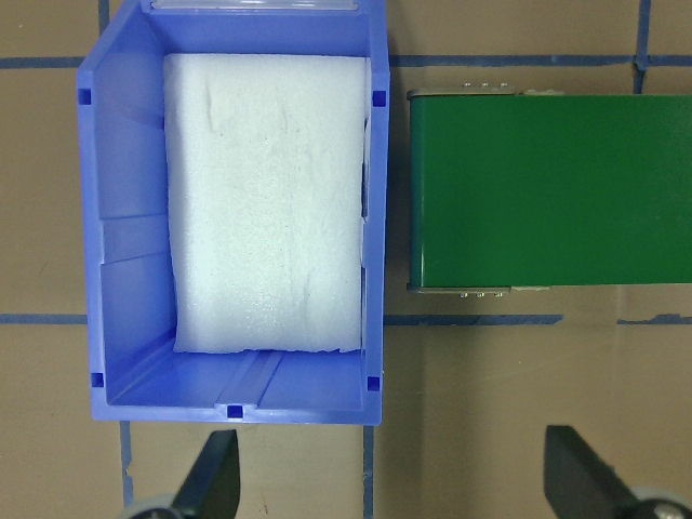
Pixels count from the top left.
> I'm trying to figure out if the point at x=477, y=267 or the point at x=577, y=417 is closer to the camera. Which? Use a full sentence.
Weighing the point at x=477, y=267 against the point at x=577, y=417 for camera distance, the nearer is the point at x=477, y=267.
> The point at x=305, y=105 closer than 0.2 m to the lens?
no
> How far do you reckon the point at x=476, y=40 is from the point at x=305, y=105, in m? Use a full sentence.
In the real scene, the point at x=476, y=40 and the point at x=305, y=105 are separated by 0.165 m, point to point.
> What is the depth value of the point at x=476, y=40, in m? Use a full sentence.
From the lens, the point at x=476, y=40 is about 0.445 m away.
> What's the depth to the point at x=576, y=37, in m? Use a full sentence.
The range from the camera to the point at x=576, y=37 is 0.443 m.
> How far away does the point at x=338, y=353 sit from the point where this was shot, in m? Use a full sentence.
The point at x=338, y=353 lies at roughly 0.450 m from the camera.
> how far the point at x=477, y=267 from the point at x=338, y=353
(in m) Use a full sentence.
The point at x=477, y=267 and the point at x=338, y=353 sit about 0.145 m from each other.
